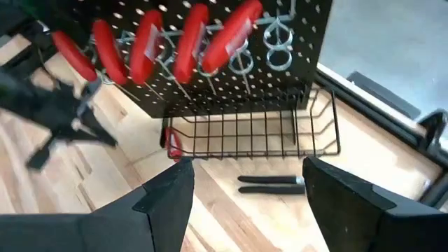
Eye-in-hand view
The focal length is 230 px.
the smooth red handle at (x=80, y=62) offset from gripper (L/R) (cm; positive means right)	-15.7
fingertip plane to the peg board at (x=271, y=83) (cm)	25.2
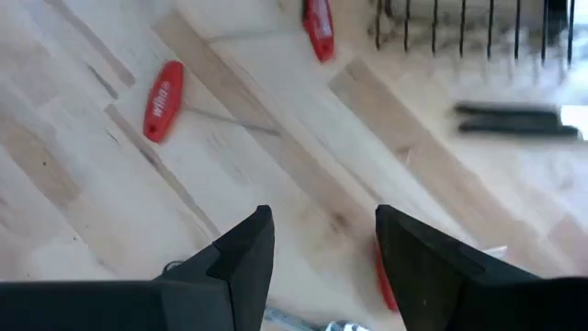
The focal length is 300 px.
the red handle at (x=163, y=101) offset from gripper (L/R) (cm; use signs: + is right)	-13.5
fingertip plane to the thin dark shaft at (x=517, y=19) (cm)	23.9
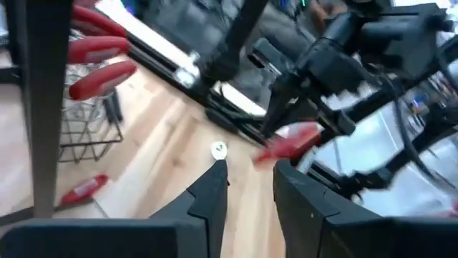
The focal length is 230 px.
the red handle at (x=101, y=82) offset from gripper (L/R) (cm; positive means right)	-11.8
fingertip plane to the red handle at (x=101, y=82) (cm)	9.8
